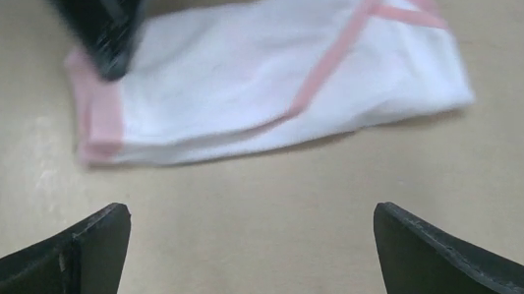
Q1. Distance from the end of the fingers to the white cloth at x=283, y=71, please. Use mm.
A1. About 116 millimetres straight-line.

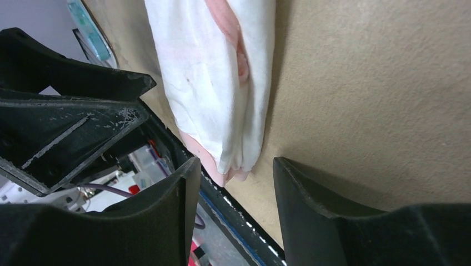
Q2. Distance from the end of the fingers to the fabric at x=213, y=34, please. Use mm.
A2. About 75 millimetres straight-line.

